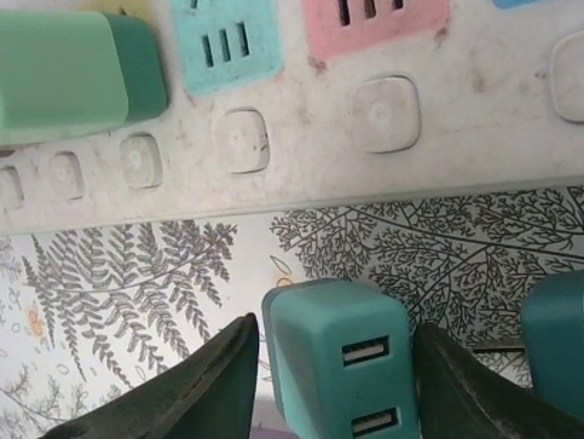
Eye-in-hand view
I'd like the distance from the camera to the teal plug near (342, 394). A rough figure will do. Tell me briefly. Estimated at 12 cm.
What depth does the camera see pixel (167, 294) at? A rough figure will do. Tell me briefly. Looks like 23 cm.
What depth does the camera see the white power strip near (453, 109) at? A rough figure will do. Tell me briefly. The white power strip near (453, 109) sits about 11 cm away.
Quick one: depth of pixel (534, 146)? A rough figure will do. Tell me briefly. Close to 10 cm.
What's the camera's distance to pixel (537, 300)? A rough figure will do. Tell me briefly. Pixel (537, 300) sits about 11 cm away.
is the camera less than 52 cm away from pixel (191, 322)
True or false? True
